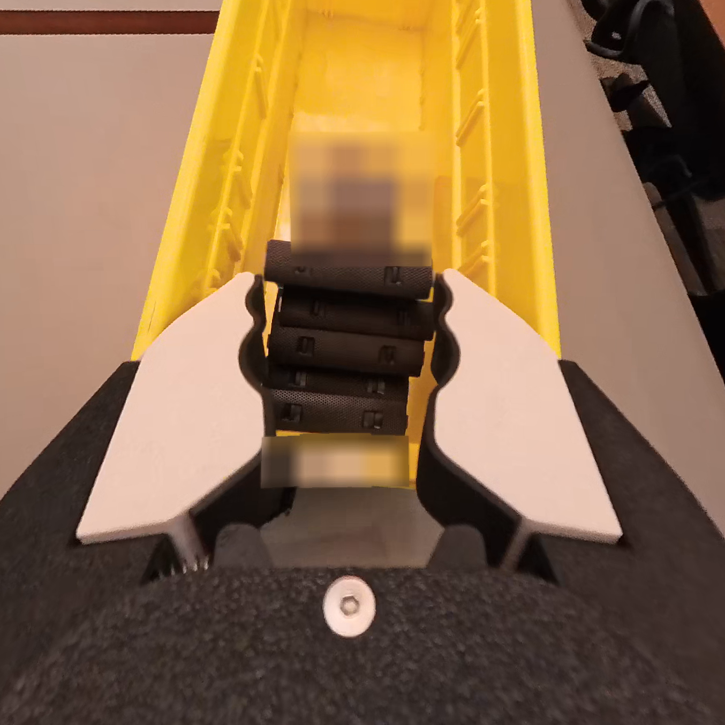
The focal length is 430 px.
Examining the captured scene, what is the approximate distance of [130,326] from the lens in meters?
0.201

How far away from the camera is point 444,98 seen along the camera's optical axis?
0.681 feet

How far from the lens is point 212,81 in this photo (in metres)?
0.120

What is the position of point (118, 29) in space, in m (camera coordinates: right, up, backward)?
(-0.149, 0.203, -0.230)

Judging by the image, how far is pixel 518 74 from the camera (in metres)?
0.140

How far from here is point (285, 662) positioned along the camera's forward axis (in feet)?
0.164

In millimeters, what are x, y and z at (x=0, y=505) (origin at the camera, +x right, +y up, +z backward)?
(-54, -20, -66)

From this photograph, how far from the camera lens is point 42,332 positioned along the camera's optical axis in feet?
0.640

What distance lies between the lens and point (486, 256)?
148mm

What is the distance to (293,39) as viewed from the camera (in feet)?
0.693

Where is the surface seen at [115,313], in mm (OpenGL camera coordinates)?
(-119, 26, -201)

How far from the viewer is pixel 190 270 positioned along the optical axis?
0.118 meters

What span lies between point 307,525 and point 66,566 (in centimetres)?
14.4
